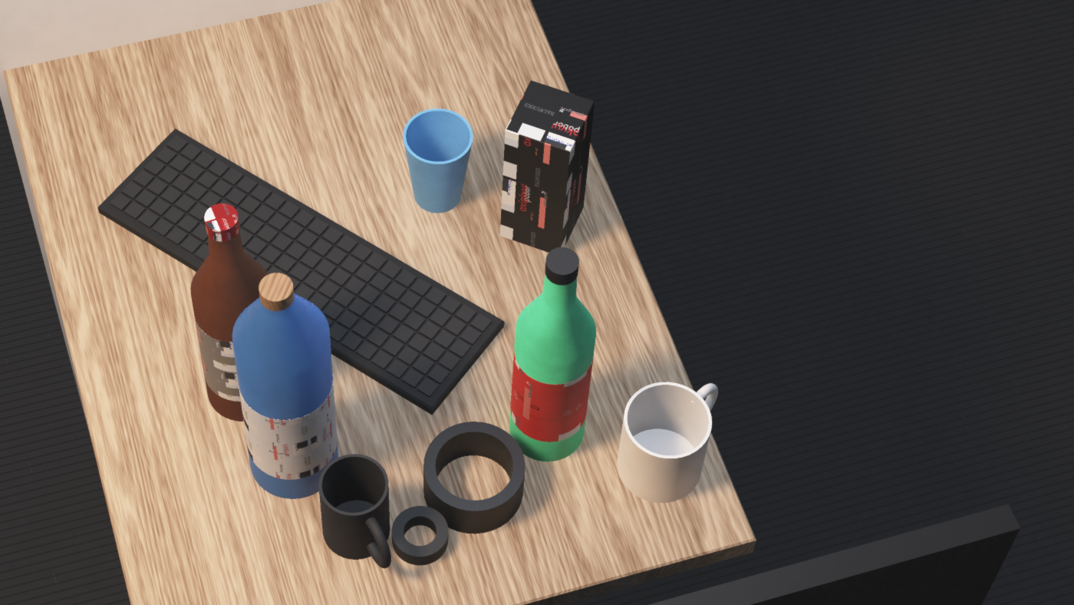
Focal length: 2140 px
- What depth would a depth sensor at the camera report for the bottle at 552,365?
- Approx. 1.99 meters
- Q: distance between the bottle at 552,365 and the spot at 465,272?
- Approx. 0.30 meters
- Looking at this photo, what's the depth of the spot at 465,272?
- Approx. 2.26 meters
- What depth would a depth sensor at the camera report for the spot at 511,179?
- Approx. 2.20 meters
- Check whether the distance from the camera to the spot at 582,380 is below 1 meter.
- No
- So how much further back is the spot at 825,480 than the mug at 356,508, then?
- Approx. 1.05 meters
- What's the camera's distance to the spot at 459,502?
- Approx. 2.06 meters
